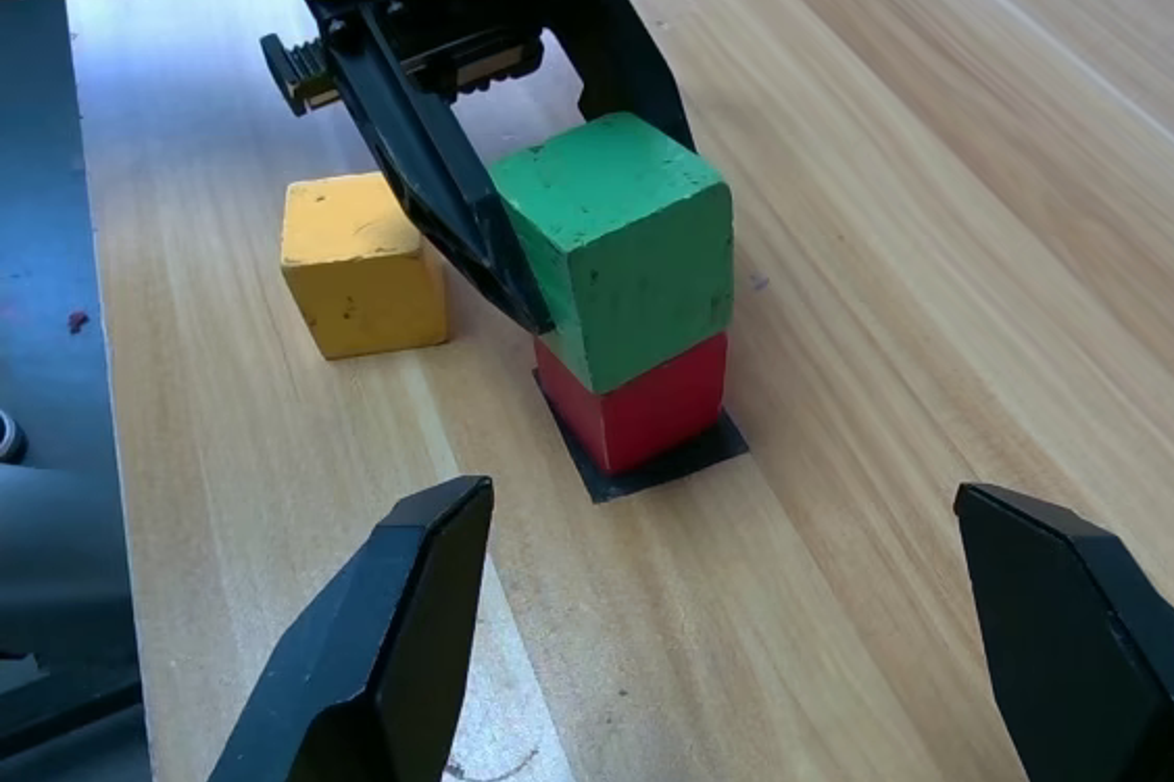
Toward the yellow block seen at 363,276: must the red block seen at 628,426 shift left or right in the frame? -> Left
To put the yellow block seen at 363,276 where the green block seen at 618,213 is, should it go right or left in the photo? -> Right
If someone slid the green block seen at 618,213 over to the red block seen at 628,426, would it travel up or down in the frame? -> Down
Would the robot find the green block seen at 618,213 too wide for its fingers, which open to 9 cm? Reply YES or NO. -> NO
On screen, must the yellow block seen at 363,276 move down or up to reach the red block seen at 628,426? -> Down
